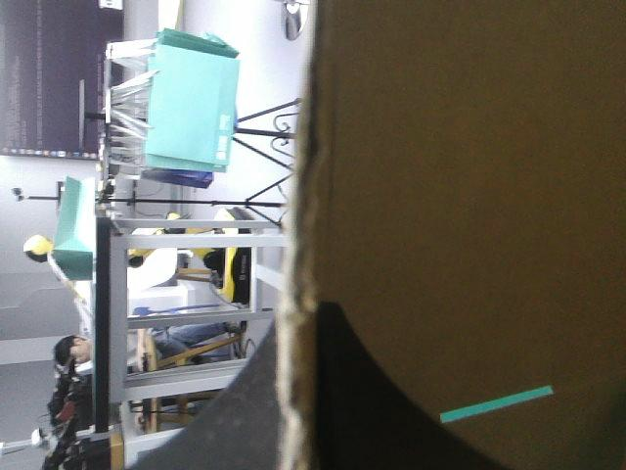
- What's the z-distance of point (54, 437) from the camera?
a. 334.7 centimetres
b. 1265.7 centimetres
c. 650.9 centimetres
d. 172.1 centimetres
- d
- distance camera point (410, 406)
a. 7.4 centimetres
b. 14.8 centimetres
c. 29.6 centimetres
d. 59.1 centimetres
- a
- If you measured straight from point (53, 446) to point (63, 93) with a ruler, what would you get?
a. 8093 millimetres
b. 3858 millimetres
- b
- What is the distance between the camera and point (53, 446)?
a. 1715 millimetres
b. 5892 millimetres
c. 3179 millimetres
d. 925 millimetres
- a
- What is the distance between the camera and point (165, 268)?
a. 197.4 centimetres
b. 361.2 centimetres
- b
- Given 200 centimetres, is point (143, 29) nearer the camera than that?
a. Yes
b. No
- b
